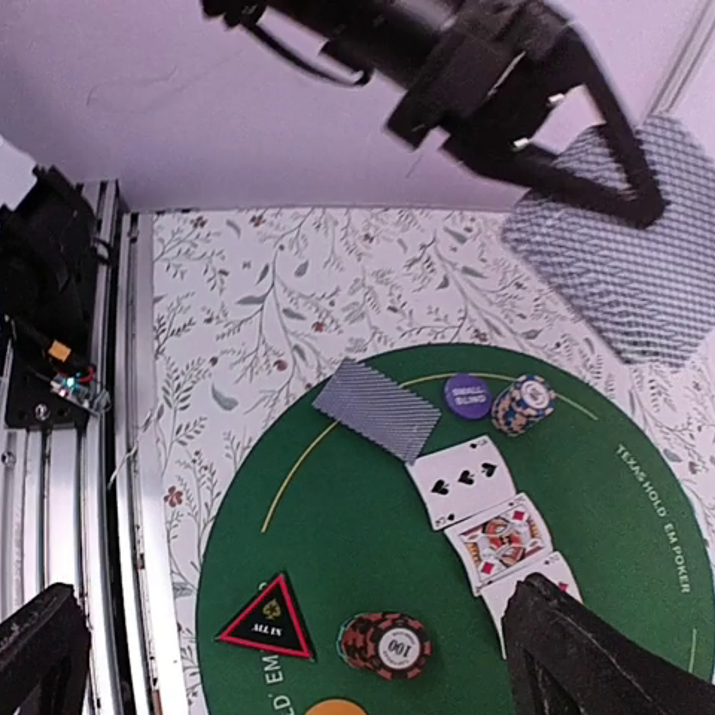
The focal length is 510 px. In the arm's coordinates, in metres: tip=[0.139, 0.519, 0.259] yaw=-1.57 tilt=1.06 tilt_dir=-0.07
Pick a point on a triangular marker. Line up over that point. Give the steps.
Triangular marker: pixel (268, 624)
Where the gripper would land: (248, 650)
Offset right in the picture ≈ 0.013 m
Offset up in the picture ≈ 0.018 m
Picture right, in the arm's axes = (cos(yaw), sin(yaw)) = (cos(-1.57), sin(-1.57)) = (0.001, -1.000)
Picture up, in the arm's axes = (-sin(yaw), cos(yaw)) = (1.000, 0.001)
Move = offset right × picture right + offset up × picture up = 0.013 × (0.001, -1.000) + 0.018 × (1.000, 0.001) = (0.018, -0.013) m
New position = tip + move = (0.139, 0.519) + (0.018, -0.013) = (0.157, 0.506) m
Length of the move = √(0.018² + (-0.013)²) = 0.022 m
Lined up to begin with (within 0.02 m)? 0.022 ≥ 0.02, so no
